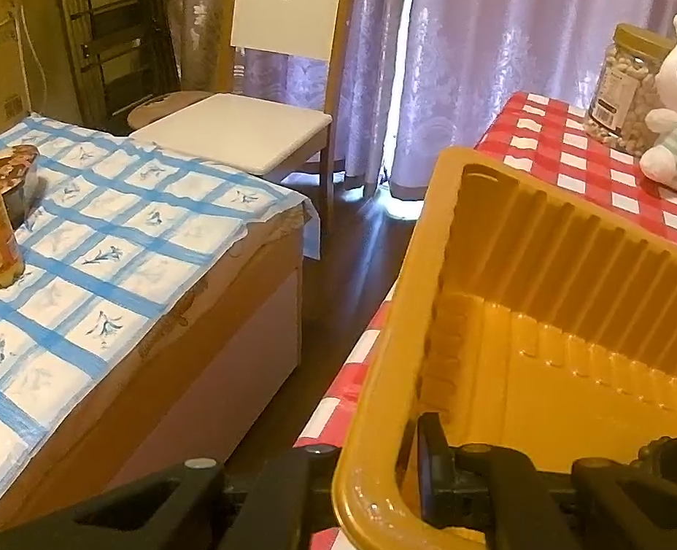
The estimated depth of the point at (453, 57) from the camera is 147 centimetres.
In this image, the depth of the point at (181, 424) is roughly 81 centimetres.
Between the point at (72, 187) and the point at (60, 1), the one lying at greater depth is the point at (60, 1).
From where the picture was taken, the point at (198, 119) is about 132 centimetres away.
